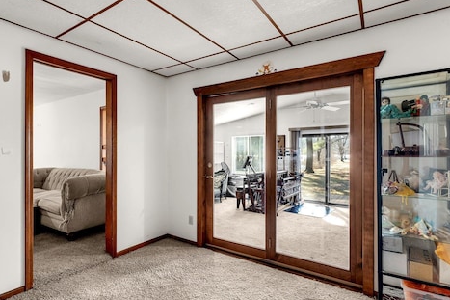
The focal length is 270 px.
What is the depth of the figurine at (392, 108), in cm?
208.0
